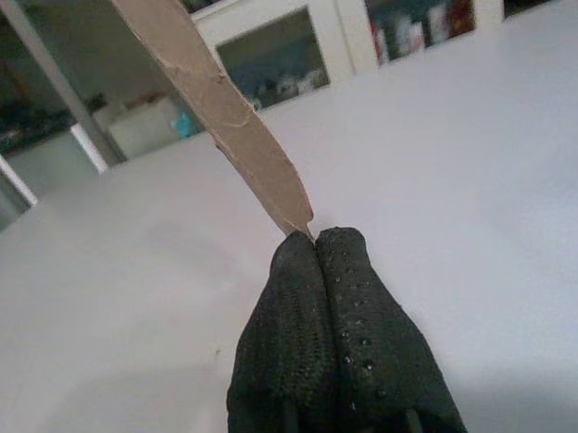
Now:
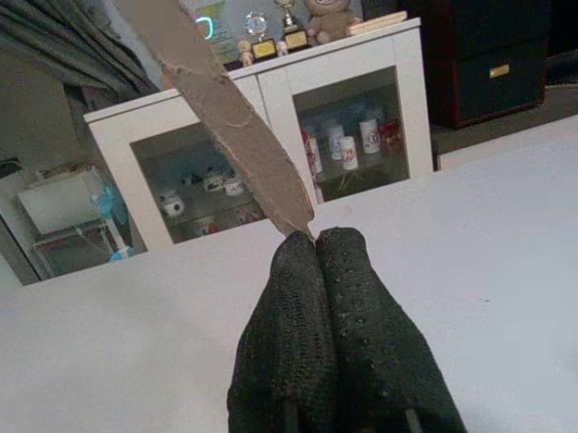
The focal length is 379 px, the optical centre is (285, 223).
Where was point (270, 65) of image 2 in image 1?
out of view
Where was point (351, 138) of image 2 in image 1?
[419, 23]
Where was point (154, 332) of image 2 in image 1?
hidden
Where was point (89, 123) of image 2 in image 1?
hidden
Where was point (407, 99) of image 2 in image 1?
out of view
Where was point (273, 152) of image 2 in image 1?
moved
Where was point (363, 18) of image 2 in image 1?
out of view
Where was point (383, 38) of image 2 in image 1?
out of view
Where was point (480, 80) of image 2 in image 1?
out of view
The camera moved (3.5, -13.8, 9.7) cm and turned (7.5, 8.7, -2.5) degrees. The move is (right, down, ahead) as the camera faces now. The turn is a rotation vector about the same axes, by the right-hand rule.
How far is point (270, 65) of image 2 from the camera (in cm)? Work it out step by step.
In image 1: out of view, so can't triangulate
Estimated depth ≈ 77.9 cm
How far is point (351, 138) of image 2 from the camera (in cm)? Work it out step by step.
In image 1: (419, 23)
Lens distortion: small
With the camera's turn undone = (419, 23) rotated by (-7.5, -8.7, 2.5) degrees = (358, 93)
Disparity in y = 93 - 138 = -45 px
Pixels from centre = 93 - 223 = -130 px
Depth = (focal length × move down - pixels from centre × move ahead) / disparity = (379 × (-13.8) - (-130) × 9.7) / (-45) = (-5230.2 - (-1261)) / (-45) = -3969.2 / (-45) = 88.2 cm
